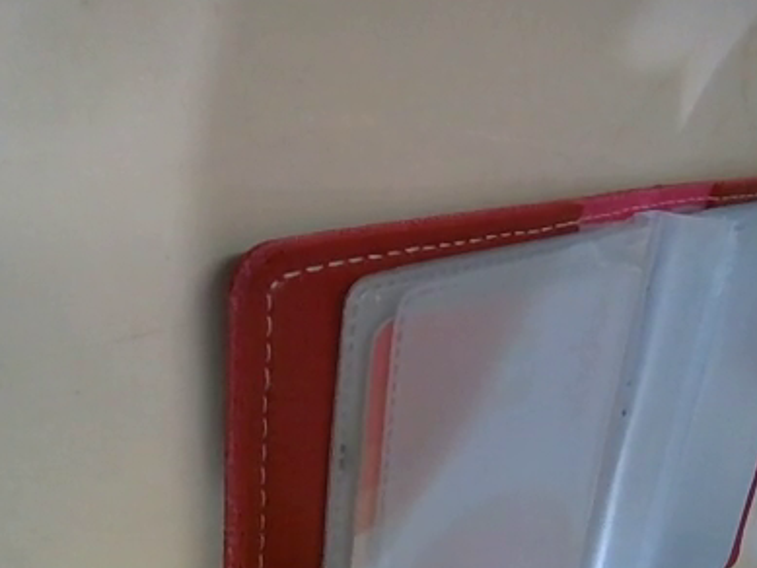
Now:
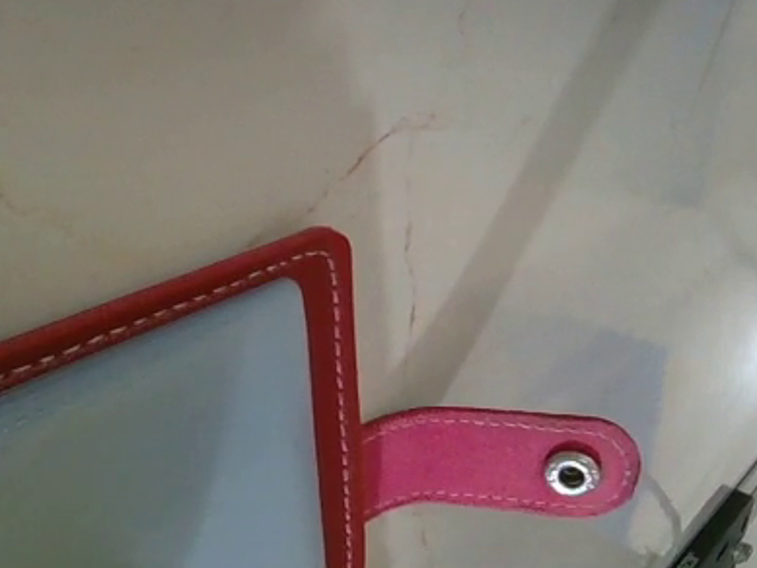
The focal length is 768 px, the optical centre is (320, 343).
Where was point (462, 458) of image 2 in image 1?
out of view
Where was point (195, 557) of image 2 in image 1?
[748, 360]
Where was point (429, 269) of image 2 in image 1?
out of view
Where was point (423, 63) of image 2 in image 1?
out of view
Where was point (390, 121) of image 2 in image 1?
out of view
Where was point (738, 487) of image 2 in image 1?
out of view
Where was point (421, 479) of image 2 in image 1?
out of view
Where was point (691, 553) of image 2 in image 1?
out of view
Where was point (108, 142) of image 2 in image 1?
out of view
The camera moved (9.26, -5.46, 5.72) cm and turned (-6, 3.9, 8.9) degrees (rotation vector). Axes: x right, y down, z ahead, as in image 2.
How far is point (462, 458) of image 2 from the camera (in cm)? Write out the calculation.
Match in image 1: out of view, so can't triangulate
Depth by eye ≈ 14.3 cm
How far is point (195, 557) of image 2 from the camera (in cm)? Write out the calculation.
Match in image 1: (748, 360)
Lens distortion: small
With the camera's turn undone = (748, 360) rotated by (6, -3.9, -8.9) degrees = (676, 220)
Parallax in x = 676 − 195 = 481 px
Pixels from centre = 676 − 320 = 356 px
Depth = (focal length × move right − pixels from centre × move ahead) / parallax = (768 × 9.26 − 356 × 5.72) / 481 = (7111.68 − 2036.32) / 481 = 5075.36 / 481 = 10.6 cm
